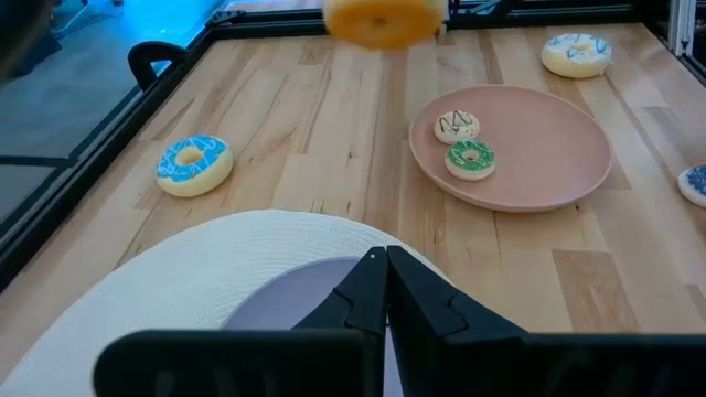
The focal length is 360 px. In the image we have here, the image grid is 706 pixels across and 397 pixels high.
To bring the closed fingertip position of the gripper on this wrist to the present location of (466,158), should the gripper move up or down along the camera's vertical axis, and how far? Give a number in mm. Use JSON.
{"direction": "up", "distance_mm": 63}

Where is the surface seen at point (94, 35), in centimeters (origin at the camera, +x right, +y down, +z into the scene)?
(-232.2, -148.0, 314.2)

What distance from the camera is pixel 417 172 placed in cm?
38.0

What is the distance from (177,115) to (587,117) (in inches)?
20.28

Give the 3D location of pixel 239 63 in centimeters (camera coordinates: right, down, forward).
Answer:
(-19.2, -23.1, 59.1)

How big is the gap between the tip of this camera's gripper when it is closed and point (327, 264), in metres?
0.183

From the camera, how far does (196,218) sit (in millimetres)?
364

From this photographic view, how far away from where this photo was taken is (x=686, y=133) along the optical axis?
1.251 ft

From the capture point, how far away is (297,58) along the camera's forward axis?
0.584 metres

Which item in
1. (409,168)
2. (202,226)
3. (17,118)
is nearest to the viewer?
(202,226)

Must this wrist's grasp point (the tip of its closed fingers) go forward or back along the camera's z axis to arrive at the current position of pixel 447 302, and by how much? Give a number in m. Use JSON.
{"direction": "back", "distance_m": 0.040}

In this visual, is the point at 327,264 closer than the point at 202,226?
Yes

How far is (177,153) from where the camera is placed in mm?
393

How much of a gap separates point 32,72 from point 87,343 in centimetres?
353.2

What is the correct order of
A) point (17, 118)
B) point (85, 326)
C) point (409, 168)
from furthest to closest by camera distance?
point (17, 118) → point (409, 168) → point (85, 326)

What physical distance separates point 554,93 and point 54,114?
2.875 meters

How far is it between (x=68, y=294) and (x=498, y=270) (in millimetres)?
375

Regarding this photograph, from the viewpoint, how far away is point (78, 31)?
323.4 cm

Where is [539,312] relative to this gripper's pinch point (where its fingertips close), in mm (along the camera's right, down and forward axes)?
(129, 64, 158)

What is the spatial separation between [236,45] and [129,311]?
1.666ft

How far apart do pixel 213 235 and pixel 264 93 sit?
0.852 feet

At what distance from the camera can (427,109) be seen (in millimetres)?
414

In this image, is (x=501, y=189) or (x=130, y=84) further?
(x=130, y=84)

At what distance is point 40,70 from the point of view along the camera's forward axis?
108.41 inches

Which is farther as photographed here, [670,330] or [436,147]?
[436,147]

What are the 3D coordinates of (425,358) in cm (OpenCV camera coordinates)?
(1.3, 3.0, 6.7)

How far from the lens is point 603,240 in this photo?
0.303 meters
